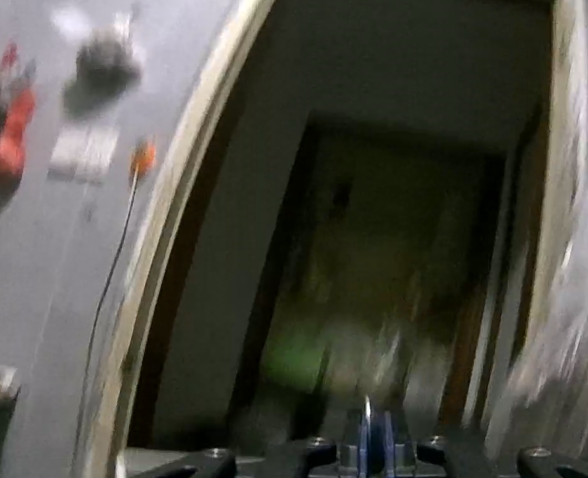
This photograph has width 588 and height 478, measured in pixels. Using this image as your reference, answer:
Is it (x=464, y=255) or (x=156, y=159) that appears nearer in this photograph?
(x=156, y=159)

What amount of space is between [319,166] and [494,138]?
0.839m

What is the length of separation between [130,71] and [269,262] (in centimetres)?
118.1

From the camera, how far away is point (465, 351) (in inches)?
69.51

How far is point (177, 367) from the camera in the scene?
190.6cm

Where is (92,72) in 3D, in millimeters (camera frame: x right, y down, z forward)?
(-461, -382, 949)

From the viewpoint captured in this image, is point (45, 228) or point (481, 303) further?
point (481, 303)

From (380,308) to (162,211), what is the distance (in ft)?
4.270

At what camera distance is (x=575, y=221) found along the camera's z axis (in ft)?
2.205

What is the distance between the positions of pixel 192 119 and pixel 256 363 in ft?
4.155

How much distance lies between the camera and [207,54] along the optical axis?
3.111 ft

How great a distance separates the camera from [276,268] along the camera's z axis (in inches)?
79.48

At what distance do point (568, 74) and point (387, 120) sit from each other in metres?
1.356

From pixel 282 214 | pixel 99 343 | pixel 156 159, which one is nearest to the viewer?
pixel 99 343

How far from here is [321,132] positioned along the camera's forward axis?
7.379 ft

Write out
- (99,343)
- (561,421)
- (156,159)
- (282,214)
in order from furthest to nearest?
(282,214) → (156,159) → (99,343) → (561,421)

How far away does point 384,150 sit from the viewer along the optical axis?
217.5 centimetres

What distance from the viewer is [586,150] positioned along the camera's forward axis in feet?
2.429

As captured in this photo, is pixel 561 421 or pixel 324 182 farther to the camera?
pixel 324 182

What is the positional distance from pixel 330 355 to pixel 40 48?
1576 millimetres

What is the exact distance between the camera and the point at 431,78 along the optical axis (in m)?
1.934

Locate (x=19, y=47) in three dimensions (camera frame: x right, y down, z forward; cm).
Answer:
(-80.8, -57.1, 111.3)

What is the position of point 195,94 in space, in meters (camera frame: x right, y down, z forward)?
(-0.207, -0.296, 0.924)
